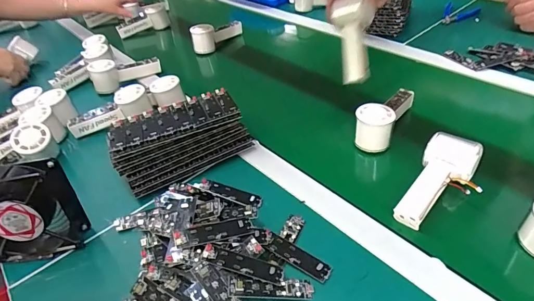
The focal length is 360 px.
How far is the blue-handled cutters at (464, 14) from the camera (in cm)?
90.4
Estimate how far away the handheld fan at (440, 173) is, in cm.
47.3
